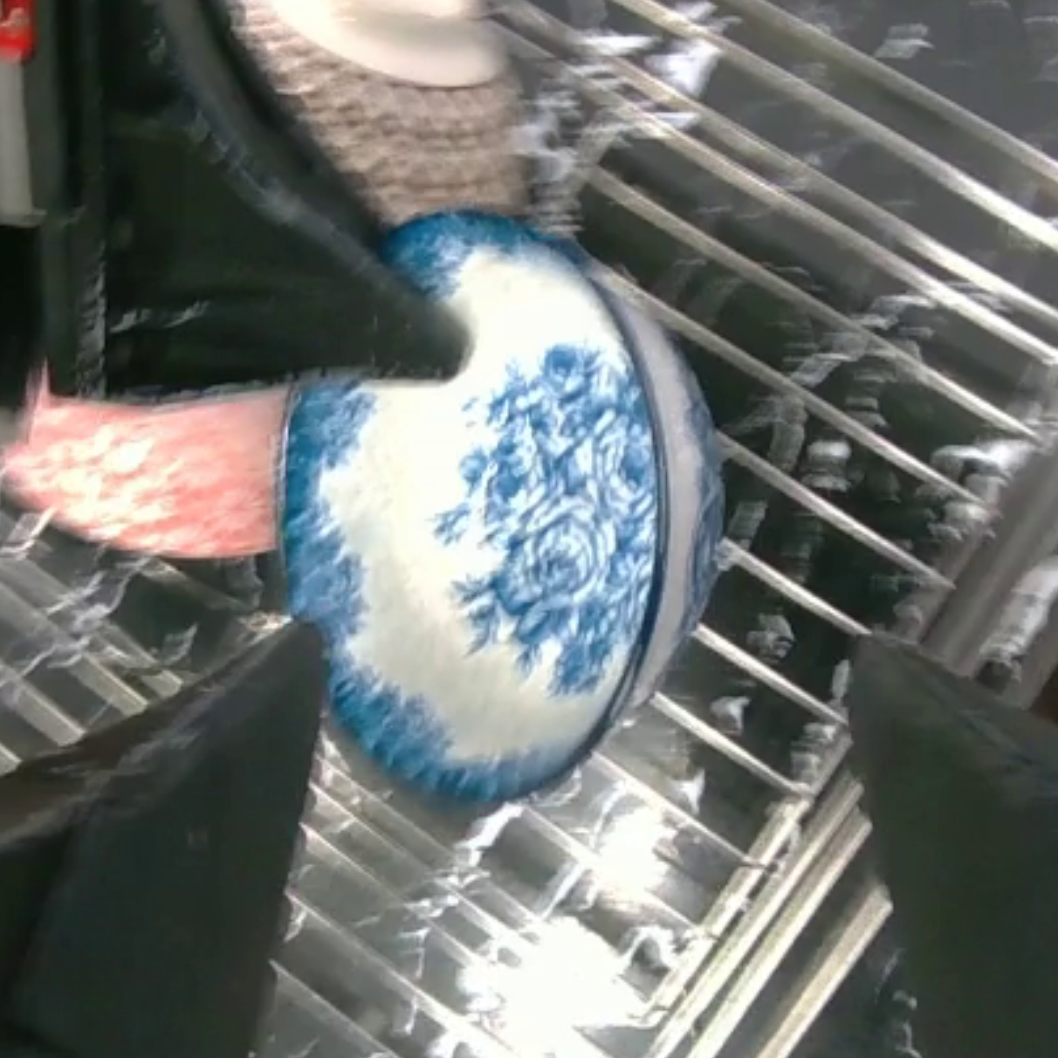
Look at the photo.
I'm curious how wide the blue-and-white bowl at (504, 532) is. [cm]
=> 10.6
